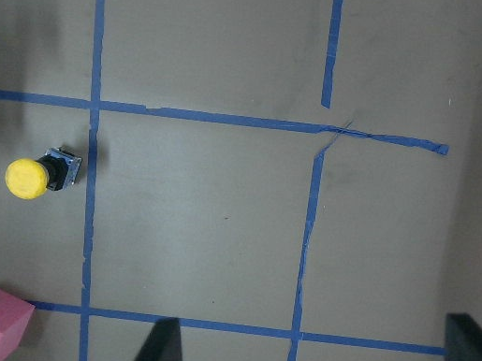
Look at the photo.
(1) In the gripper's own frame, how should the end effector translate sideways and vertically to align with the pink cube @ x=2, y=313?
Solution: It's 31.2 centimetres to the left and 12.9 centimetres down in the gripper's frame.
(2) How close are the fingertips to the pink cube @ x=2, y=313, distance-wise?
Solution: Close to 44.6 centimetres.
